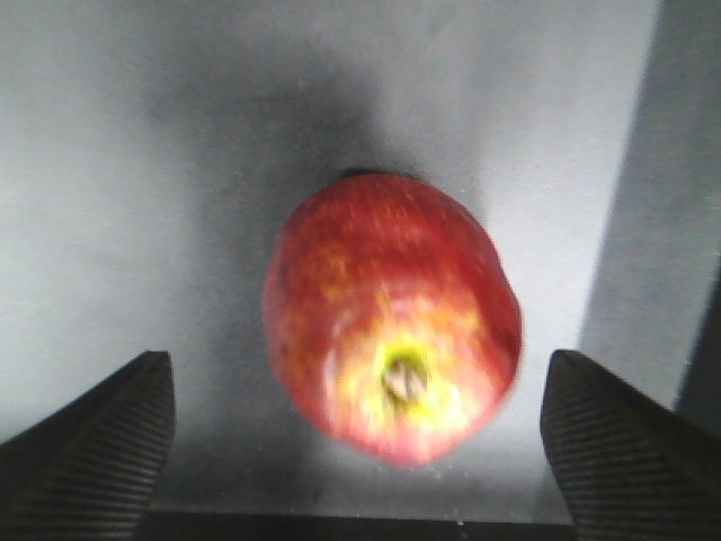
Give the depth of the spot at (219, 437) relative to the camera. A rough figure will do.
23cm

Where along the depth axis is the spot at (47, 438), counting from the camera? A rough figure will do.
8cm

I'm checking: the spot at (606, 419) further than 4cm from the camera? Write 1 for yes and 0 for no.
1

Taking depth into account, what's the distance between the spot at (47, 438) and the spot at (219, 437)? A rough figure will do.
15cm

